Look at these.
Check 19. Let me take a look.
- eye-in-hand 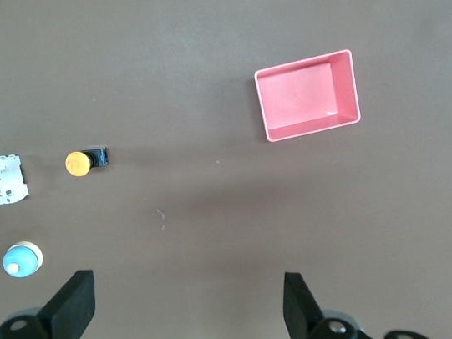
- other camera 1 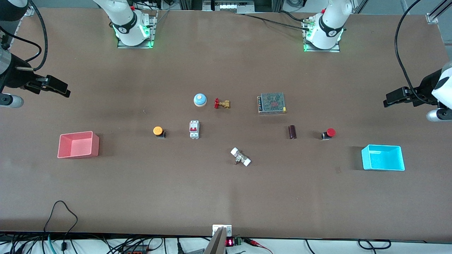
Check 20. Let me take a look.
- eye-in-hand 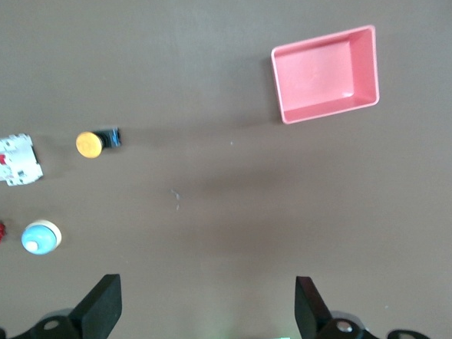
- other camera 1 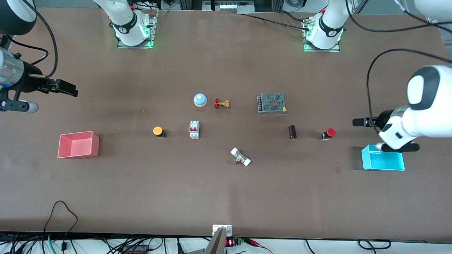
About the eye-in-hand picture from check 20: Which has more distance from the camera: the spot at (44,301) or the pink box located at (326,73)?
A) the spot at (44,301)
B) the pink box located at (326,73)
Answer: A
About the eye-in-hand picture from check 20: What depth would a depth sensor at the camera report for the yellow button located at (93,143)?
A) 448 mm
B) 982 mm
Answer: A
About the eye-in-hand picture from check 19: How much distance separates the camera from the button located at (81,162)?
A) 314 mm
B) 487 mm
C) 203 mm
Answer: B
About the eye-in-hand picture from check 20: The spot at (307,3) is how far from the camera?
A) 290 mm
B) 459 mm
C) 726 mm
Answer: B
